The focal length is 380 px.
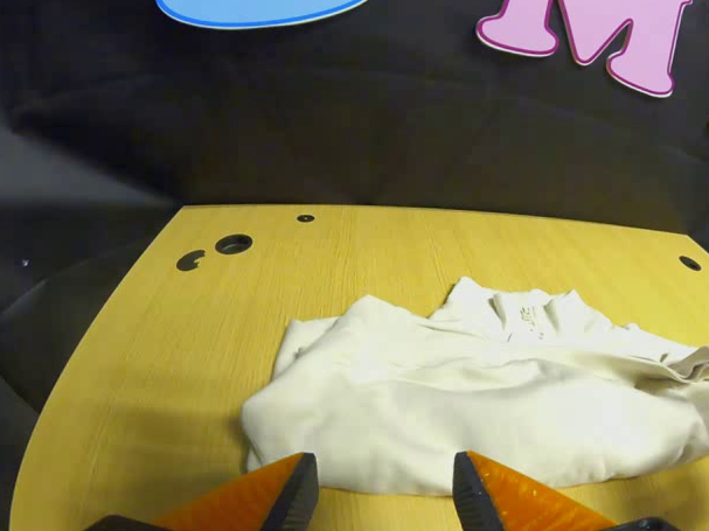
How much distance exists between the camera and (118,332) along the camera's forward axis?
1.195 ft

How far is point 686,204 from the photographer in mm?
544

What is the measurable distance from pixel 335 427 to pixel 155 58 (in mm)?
516

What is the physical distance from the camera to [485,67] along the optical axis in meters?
0.40

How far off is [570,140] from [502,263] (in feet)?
0.82

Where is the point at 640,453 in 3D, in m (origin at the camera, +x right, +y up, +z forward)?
(0.223, -0.164, 0.192)

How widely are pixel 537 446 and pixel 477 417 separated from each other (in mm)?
53

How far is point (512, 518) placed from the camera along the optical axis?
0.247 feet

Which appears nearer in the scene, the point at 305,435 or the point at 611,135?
the point at 305,435

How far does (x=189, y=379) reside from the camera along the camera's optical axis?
31.2 cm

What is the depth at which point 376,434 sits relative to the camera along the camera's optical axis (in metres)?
0.24

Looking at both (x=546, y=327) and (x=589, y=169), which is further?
(x=589, y=169)

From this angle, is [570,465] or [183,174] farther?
[183,174]

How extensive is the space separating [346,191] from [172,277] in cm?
30.0

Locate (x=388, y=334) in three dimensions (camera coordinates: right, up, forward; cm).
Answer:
(3.3, -7.7, 36.0)

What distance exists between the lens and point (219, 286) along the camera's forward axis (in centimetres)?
44.2

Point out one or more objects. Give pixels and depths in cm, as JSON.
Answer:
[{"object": "garment", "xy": [500, 402], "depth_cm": 25.0}]

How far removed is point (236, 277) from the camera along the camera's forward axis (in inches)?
18.07
